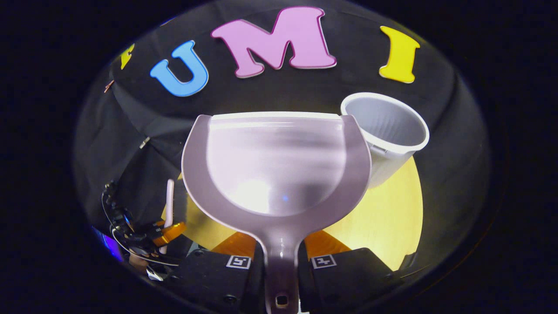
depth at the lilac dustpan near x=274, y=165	6.2 in
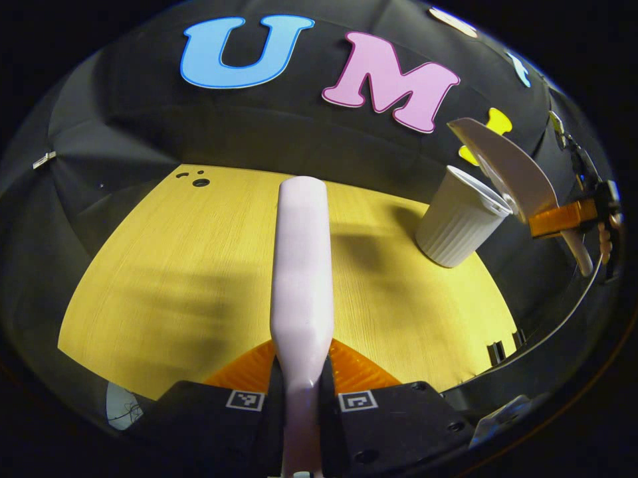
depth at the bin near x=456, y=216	17.8 in
